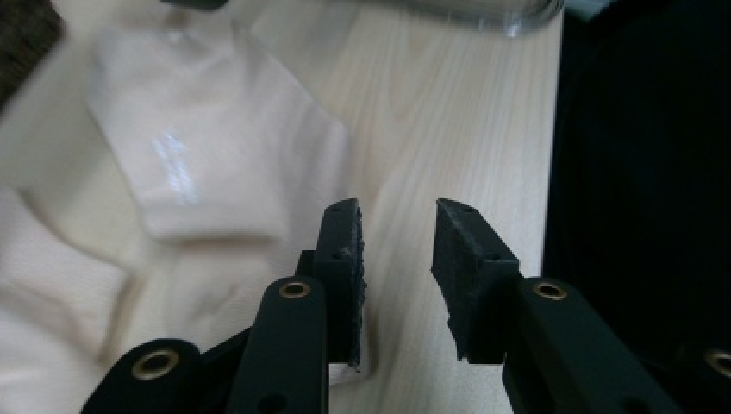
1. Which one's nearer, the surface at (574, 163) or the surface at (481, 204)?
surface at (481, 204)
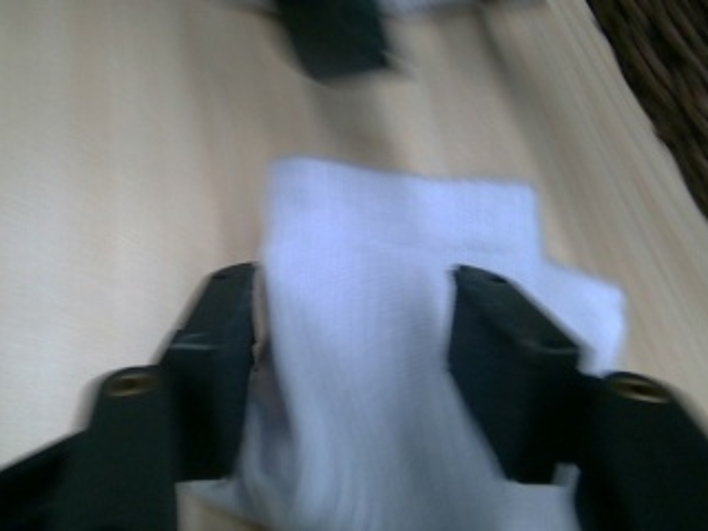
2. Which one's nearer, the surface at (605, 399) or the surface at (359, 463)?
surface at (605, 399)
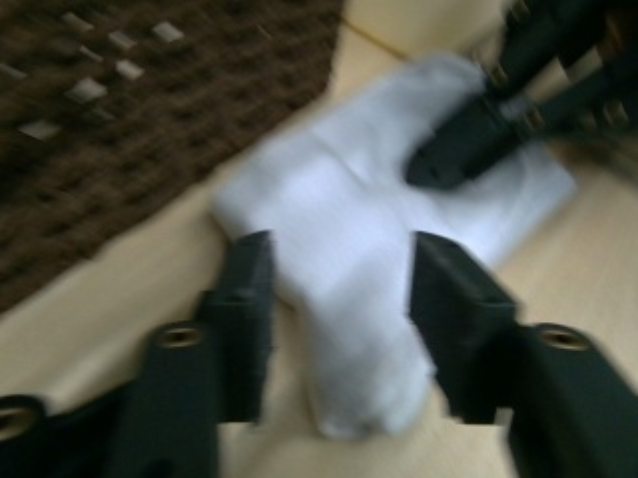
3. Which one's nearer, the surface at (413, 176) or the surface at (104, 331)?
surface at (104, 331)
